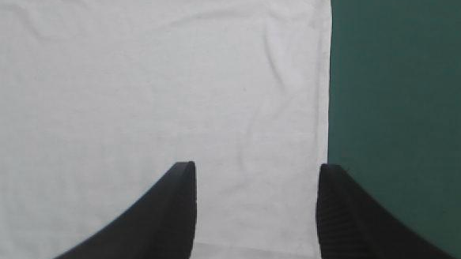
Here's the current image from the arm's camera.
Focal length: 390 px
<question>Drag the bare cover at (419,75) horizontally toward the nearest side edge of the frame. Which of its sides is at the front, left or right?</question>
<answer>right</answer>
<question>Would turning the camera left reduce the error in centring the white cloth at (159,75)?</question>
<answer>yes</answer>
